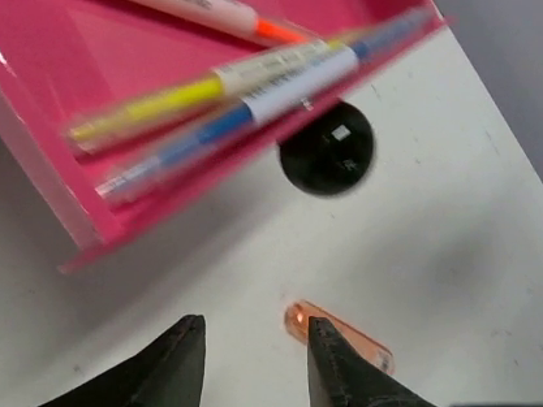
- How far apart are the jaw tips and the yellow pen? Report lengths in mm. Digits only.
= 68
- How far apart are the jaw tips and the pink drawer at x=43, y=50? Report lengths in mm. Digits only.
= 90
